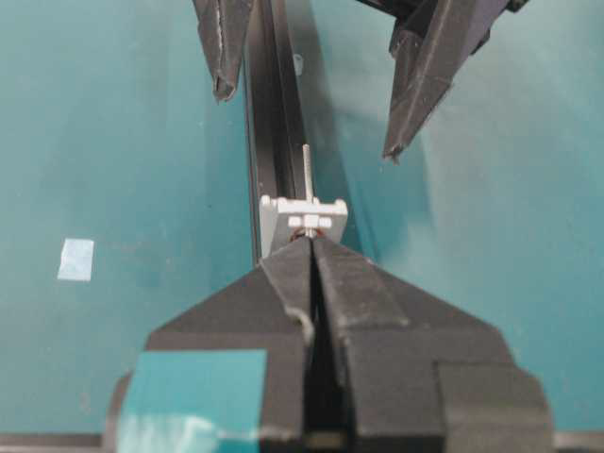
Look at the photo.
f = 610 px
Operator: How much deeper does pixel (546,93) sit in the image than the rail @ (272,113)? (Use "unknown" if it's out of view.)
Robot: Compared with the rail @ (272,113), pixel (546,93) is farther from the lens by 11 centimetres.
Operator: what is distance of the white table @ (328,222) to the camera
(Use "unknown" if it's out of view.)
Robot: unknown
